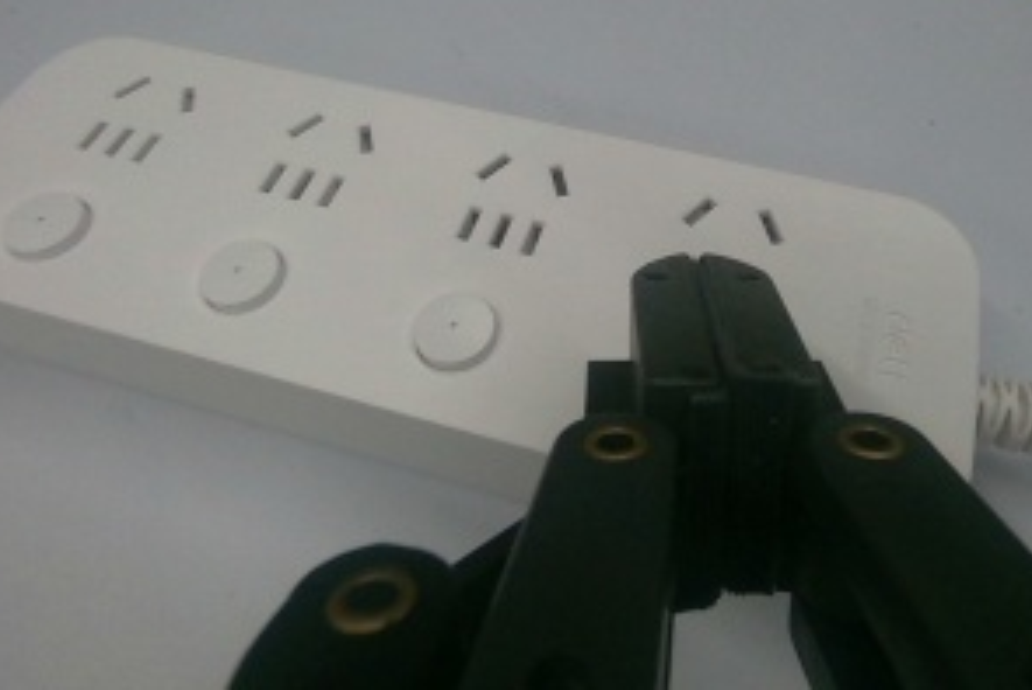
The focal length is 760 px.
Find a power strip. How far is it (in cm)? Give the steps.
Pixel: (330, 257)
Edge pixels: (407, 463), (480, 114)
Apparent size = √((480 - 407)² + (463 - 114)²) = 357 px
Physical size ≈ 7.1 cm
Depth = focal length × physical size / apparent size = 760 × 7.1 / 357 = 15.1 cm
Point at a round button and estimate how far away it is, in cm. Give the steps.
Pixel: (456, 330)
Edge pixels: (414, 332), (495, 332)
Apparent size = 495 - 414 = 81 px
Physical size ≈ 1.4 cm
Depth = focal length × physical size / apparent size = 760 × 1.4 / 81 = 13.1 cm
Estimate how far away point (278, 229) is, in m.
0.144
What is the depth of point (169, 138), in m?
0.157
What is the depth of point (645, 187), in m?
0.149
